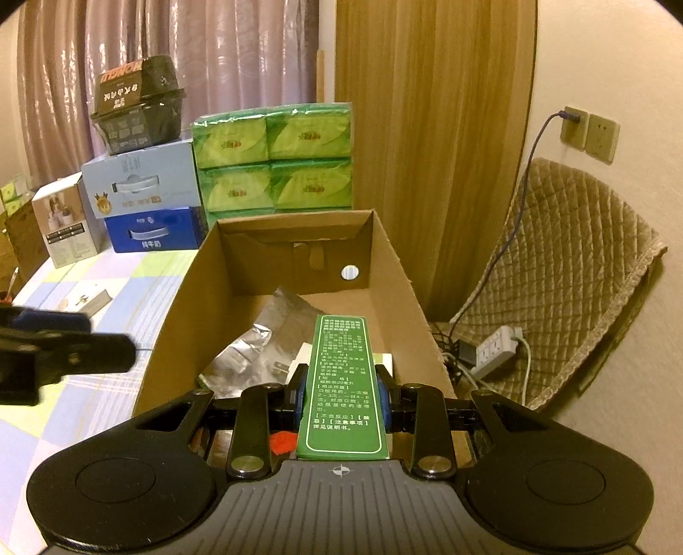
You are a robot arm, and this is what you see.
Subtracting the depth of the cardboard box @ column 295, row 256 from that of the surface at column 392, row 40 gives 3.5 inches.
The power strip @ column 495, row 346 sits 26.6 inches from the camera.
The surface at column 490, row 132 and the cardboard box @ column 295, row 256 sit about 24.4 inches from each other.
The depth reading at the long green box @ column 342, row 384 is 4.6 inches.
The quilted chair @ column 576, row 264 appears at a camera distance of 19.5 inches.
